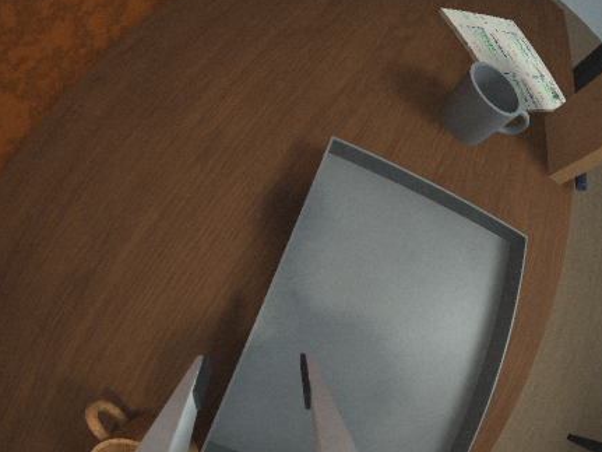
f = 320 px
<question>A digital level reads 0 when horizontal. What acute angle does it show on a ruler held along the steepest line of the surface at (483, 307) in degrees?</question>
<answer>roughly 0°</answer>
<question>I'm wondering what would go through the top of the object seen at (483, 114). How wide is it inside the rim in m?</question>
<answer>roughly 0.06 m</answer>
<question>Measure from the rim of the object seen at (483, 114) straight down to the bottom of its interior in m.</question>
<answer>roughly 0.07 m</answer>
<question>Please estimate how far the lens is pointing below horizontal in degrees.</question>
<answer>roughly 74°</answer>
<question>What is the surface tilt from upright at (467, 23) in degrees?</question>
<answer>roughly 90°</answer>
